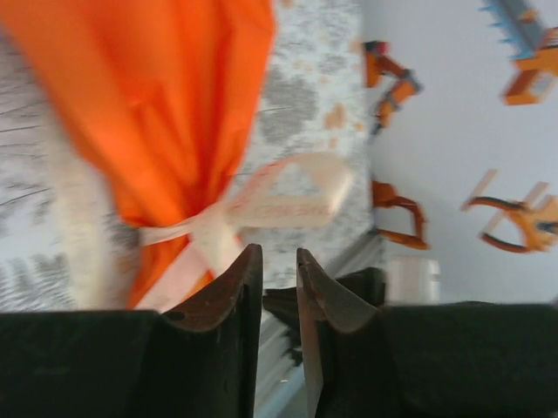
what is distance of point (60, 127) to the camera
approximately 9.9 inches
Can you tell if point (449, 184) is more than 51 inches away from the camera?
no
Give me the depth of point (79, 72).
approximately 7.8 inches
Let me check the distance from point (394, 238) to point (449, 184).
approximately 7.1 inches
